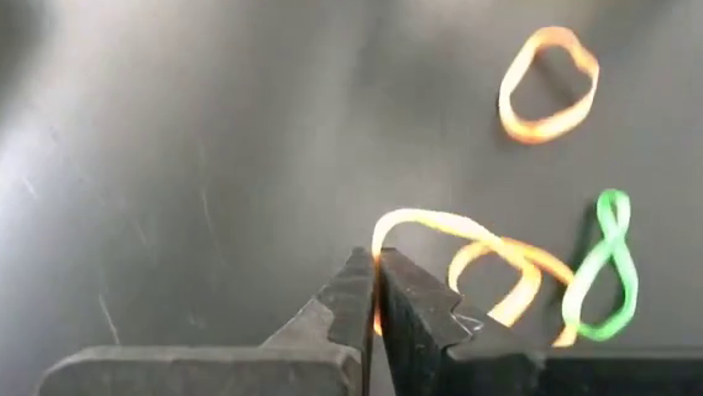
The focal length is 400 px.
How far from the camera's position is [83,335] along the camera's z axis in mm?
178

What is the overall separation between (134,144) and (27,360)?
0.11 meters

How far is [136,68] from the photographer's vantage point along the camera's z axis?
0.22m

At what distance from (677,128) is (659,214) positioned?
0.06m

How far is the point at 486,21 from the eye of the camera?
245 mm

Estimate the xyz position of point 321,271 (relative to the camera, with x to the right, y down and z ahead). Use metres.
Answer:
(-0.014, 0.035, 0.193)

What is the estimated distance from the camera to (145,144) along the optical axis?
20.9 cm

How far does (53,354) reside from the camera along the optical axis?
175 mm

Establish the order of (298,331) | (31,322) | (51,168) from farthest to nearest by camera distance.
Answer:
(51,168) > (31,322) > (298,331)

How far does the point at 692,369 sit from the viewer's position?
3.6 cm

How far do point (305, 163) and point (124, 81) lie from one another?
0.378 feet

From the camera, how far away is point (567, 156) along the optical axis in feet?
0.72

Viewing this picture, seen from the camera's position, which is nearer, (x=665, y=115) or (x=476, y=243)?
(x=476, y=243)

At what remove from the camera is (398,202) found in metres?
0.21

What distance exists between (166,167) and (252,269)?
0.07 meters

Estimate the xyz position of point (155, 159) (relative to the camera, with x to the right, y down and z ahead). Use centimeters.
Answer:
(-10.3, -2.0, 20.6)

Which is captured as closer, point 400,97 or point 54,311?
point 54,311

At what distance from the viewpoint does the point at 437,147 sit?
0.22m

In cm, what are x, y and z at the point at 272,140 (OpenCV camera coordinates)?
(-4.3, -3.1, 21.3)

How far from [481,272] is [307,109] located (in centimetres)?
12.4

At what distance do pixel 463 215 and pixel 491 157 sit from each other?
0.04 m

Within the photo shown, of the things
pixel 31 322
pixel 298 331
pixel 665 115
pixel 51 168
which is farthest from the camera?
pixel 665 115

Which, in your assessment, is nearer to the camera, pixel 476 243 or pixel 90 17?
pixel 476 243
